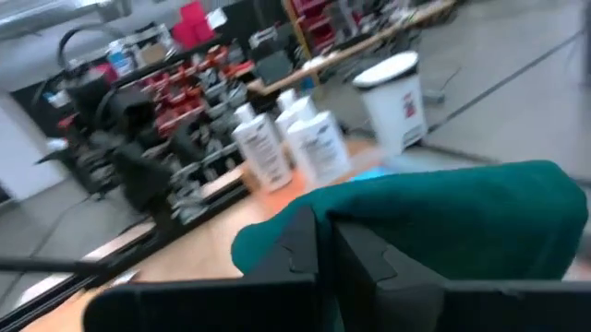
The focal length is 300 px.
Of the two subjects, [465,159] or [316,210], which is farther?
[465,159]

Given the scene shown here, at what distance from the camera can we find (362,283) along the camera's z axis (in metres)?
0.066

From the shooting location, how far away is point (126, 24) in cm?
396.1

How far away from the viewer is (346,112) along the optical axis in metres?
3.276

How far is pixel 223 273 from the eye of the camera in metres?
0.465

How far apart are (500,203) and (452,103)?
2.870 m

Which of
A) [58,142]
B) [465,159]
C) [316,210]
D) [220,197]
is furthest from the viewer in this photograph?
[58,142]

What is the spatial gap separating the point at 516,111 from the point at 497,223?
2.548 m

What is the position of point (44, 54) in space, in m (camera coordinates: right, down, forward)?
(-3.337, -1.502, 3.918)

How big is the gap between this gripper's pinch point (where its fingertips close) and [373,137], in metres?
2.502

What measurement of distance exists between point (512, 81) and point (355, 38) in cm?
138.8

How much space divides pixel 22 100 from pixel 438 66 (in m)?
5.454

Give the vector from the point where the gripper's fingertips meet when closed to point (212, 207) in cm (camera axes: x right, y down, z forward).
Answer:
(-19.1, 6.4, 52.8)

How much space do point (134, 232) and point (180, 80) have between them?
5.322ft

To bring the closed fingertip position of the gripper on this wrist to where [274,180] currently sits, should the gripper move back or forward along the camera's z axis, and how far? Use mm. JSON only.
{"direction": "forward", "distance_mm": 506}

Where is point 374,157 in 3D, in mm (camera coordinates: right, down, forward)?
(114, -17, 446)

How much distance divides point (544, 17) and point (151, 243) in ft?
15.830

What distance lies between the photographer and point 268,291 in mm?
35

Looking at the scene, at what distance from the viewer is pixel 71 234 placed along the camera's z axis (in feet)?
10.178

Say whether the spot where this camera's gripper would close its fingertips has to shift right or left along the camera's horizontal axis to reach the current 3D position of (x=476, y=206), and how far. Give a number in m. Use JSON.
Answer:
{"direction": "right", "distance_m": 0.050}

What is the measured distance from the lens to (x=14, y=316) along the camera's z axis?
1.815 feet

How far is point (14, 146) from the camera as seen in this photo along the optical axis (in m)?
4.170

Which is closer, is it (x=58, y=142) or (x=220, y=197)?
(x=220, y=197)

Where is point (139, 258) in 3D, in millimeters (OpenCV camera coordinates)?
(-312, 179, 589)

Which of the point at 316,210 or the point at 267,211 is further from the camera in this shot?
the point at 267,211

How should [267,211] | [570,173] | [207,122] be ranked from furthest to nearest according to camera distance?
[207,122]
[570,173]
[267,211]

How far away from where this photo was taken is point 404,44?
2597 millimetres
